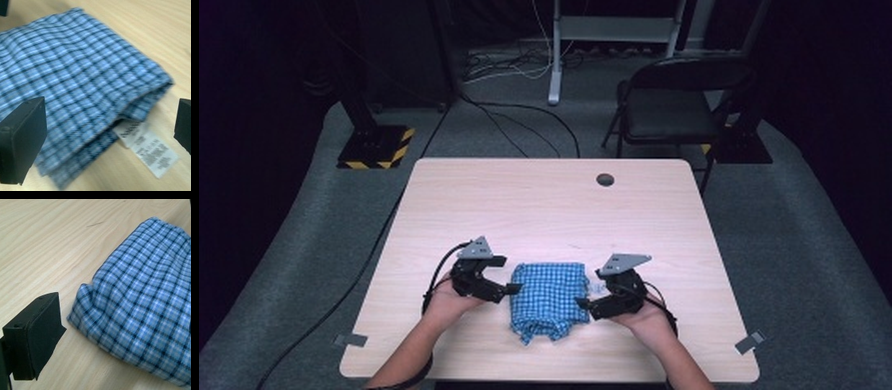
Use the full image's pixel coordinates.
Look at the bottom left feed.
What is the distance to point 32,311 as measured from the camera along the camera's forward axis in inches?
3.04

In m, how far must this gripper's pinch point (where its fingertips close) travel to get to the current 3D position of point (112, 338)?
0.031

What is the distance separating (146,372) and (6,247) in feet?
0.639

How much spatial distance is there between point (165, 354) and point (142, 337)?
0.020 meters

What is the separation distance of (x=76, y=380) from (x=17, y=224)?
0.205 m

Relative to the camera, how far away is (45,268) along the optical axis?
0.190 metres

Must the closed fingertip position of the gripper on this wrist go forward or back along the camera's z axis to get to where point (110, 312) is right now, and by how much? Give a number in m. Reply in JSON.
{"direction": "forward", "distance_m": 0.019}

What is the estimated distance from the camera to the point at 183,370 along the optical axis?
0.113m

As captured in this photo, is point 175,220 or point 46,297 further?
point 175,220

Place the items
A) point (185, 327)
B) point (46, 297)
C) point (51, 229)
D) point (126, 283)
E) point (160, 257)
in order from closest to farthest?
point (46, 297)
point (185, 327)
point (126, 283)
point (160, 257)
point (51, 229)

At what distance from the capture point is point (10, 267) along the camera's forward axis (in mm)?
187

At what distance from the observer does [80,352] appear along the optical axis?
0.461ft

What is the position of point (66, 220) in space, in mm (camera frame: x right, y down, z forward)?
(-40, -103, 245)

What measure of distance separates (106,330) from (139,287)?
1.75 inches

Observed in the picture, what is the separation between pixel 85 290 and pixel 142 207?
0.229 metres

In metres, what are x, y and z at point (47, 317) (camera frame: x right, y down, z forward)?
(-0.022, 0.010, 0.081)

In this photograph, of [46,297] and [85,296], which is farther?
[85,296]

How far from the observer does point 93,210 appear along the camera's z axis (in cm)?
26.8

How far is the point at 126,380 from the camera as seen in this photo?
12.9 centimetres

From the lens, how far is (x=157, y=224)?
7.69 inches

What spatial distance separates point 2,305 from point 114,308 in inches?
3.97

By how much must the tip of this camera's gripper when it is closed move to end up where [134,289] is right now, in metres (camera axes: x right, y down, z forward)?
(0.012, -0.011, 0.028)

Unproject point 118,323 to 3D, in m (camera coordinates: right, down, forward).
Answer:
(0.017, 0.022, 0.128)

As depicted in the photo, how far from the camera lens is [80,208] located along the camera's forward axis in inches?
10.57

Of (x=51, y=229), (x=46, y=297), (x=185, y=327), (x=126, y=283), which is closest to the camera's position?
(x=46, y=297)

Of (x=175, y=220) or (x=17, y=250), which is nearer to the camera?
(x=17, y=250)

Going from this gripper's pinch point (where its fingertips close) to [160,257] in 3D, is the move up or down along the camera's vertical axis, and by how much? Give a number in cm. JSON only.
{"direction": "up", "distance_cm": 4.3}
